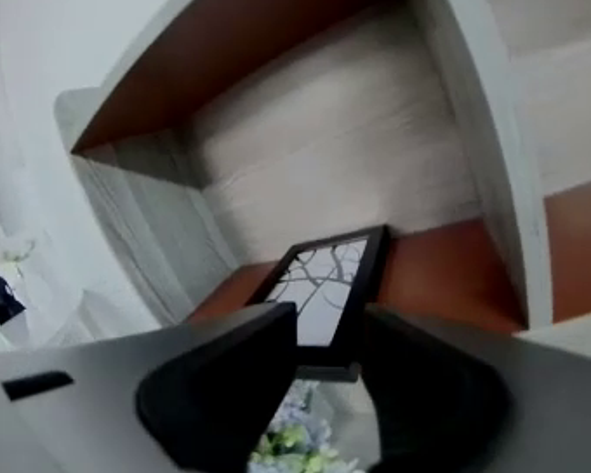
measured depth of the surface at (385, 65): 174 mm
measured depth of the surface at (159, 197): 286 mm
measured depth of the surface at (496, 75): 54 mm
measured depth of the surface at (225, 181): 307 mm
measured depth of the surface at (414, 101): 179 mm
